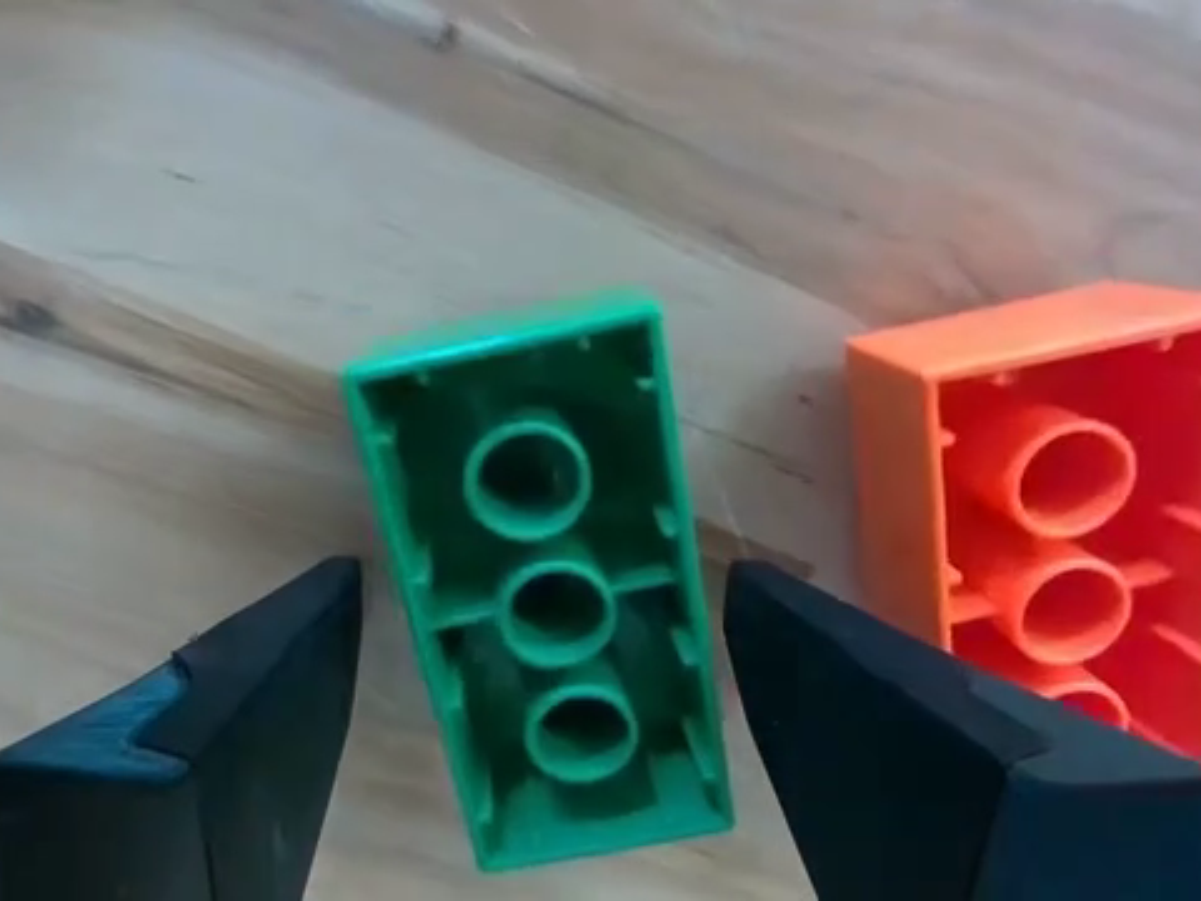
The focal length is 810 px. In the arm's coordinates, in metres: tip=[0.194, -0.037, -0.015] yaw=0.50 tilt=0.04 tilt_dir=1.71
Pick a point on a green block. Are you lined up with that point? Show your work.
Green block: at (551, 614)
Spot straight below the gripper: (558, 600)
Offset right in the picture: about -0.003 m
Offset up in the picture: about 0.004 m
Picture right, in the arm's axes = (cos(yaw), sin(yaw)) = (cos(0.50), sin(0.50)) = (0.878, 0.479)
Picture up, in the arm's axes = (-sin(yaw), cos(yaw)) = (-0.479, 0.878)
Move = offset right * picture right + offset up * picture up = -0.003 * (0.878, 0.479) + 0.004 * (-0.479, 0.878) = (-0.005, 0.002) m
New position = tip + move = (0.194, -0.037) + (-0.005, 0.002) = (0.189, -0.035) m
Length of the move = sqrt((-0.005)^2 + 0.002^2) = 0.005 m
Lined up (within 0.02 m)? 0.005 < 0.02, so yes
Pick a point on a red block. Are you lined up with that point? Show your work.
Red block: at (1067, 524)
Spot straight below the gripper: (558, 600)
Offset right in the picture: about 0.053 m
Offset up in the picture: about 0.018 m
Picture right, in the arm's axes = (cos(yaw), sin(yaw)) = (cos(0.50), sin(0.50)) = (0.878, 0.479)
Picture up, in the arm's axes = (-sin(yaw), cos(yaw)) = (-0.479, 0.878)
Move = offset right * picture right + offset up * picture up = 0.053 * (0.878, 0.479) + 0.018 * (-0.479, 0.878) = (0.038, 0.041) m
New position = tip + move = (0.194, -0.037) + (0.038, 0.041) = (0.232, 0.004) m
Length of the move = sqrt(0.038^2 + 0.041^2) = 0.056 m
Lined up (within 0.02 m)? 0.056 >= 0.02, so no
